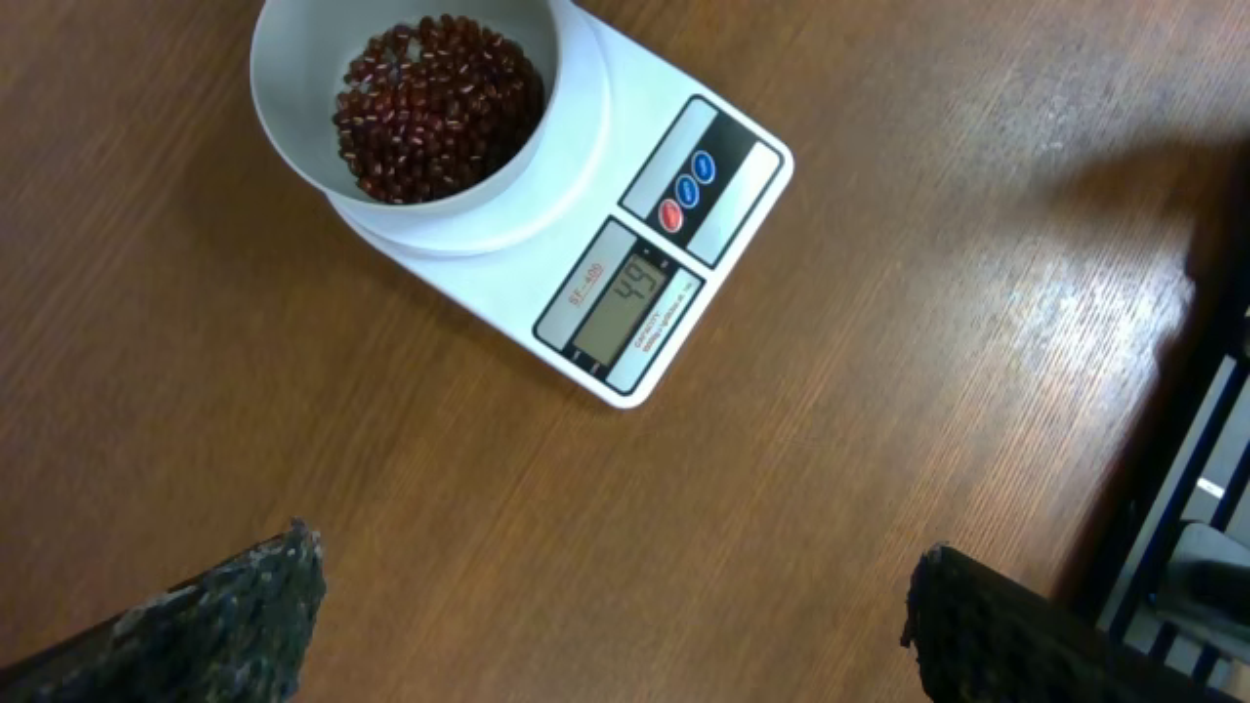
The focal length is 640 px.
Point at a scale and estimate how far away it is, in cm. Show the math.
Position in the image: (610, 241)
Endpoints: (477, 314), (650, 54)
Apparent size = sqrt((650 - 477)^2 + (314 - 54)^2) = 312 px
Physical size ≈ 15.1 cm
Depth = focal length * physical size / apparent size = 640 * 15.1 / 312 = 31.0 cm
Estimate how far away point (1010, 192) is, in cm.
32.5
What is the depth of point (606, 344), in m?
0.298
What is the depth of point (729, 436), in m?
0.312
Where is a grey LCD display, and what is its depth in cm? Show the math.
Position in the image: (627, 301)
Endpoints: (590, 354), (652, 263)
Apparent size = sqrt((652 - 590)^2 + (354 - 263)^2) = 110 px
Physical size ≈ 5.2 cm
Depth = focal length * physical size / apparent size = 640 * 5.2 / 110 = 30.3 cm
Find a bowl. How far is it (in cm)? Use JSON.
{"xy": [315, 32], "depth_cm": 26.5}
